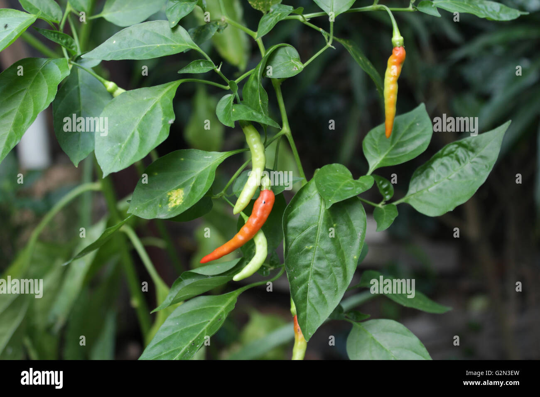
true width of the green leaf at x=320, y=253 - 3.7 centimeters.
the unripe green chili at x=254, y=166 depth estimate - 31.5 centimeters.
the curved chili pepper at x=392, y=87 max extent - 4.8 centimeters.
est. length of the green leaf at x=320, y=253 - 7.9 centimeters.
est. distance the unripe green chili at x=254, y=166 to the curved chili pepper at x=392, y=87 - 8.5 centimeters.
